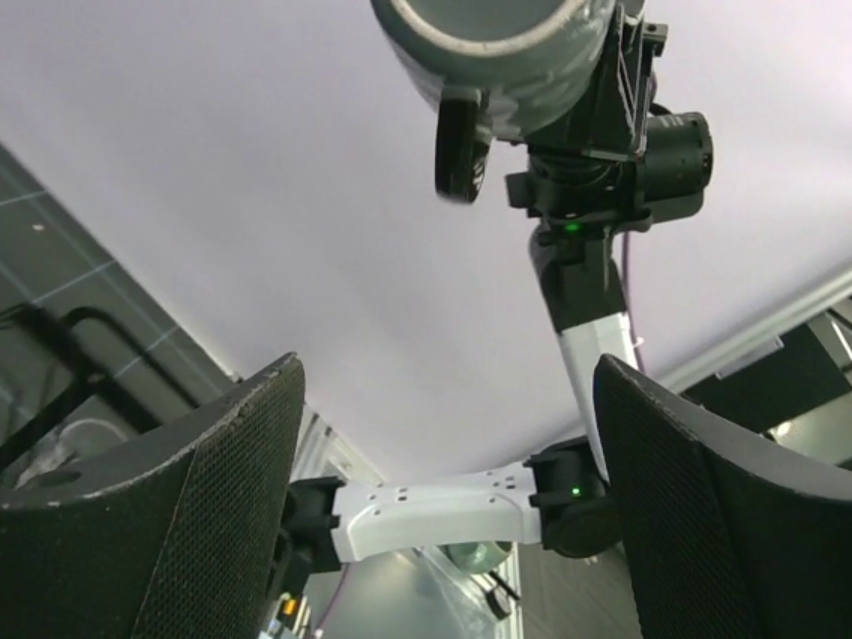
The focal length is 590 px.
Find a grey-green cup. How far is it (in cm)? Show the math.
Location: (494, 20)
Edges: (387, 36), (603, 36)
Size in the image = 603 - 387 = 216 px
Real size ≈ 7.3 cm
Depth = focal length * real size / size in the image = 590 * 7.3 / 216 = 19.9 cm
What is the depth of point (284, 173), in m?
0.751
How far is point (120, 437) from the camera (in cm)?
59.1
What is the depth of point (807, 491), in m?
0.067
